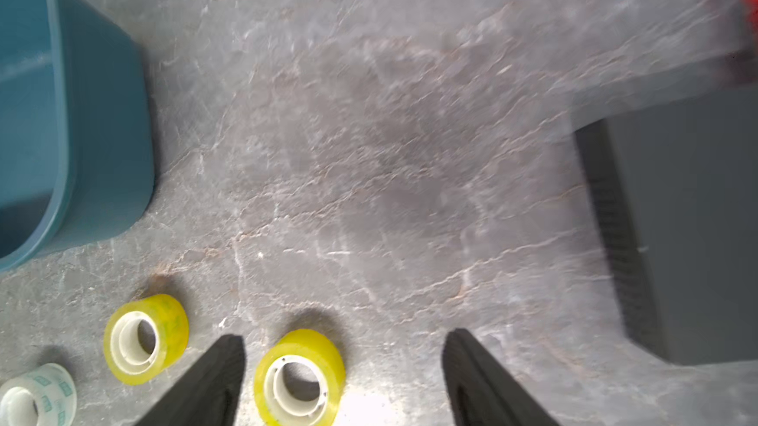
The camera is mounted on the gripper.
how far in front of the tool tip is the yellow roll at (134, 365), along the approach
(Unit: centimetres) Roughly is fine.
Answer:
5 cm.
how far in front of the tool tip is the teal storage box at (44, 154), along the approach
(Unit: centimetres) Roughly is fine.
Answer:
15 cm.
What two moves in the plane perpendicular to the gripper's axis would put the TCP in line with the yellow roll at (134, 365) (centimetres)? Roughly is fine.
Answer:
13 cm left and 8 cm down.
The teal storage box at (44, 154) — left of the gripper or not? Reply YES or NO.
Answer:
YES.
